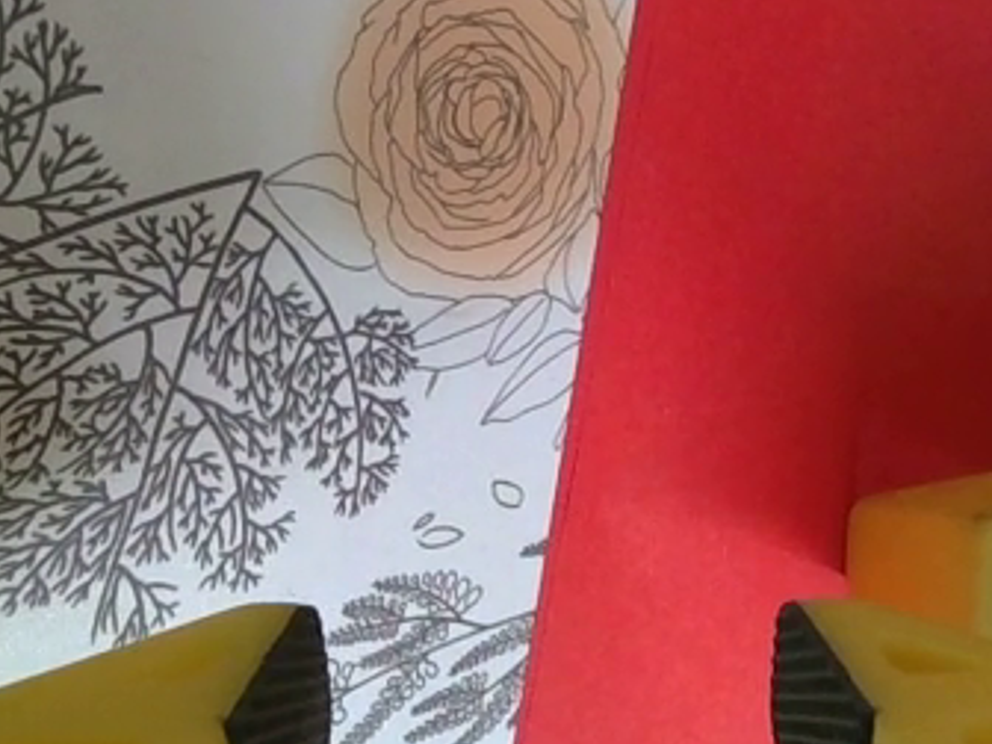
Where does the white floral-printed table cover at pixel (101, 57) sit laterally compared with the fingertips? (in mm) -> left by 41
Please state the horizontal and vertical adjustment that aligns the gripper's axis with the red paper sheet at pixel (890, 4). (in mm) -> right by 49, up by 29
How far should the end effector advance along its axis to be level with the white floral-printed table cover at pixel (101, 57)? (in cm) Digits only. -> 3.1
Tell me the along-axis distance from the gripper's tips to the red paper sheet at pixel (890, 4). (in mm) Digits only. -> 91
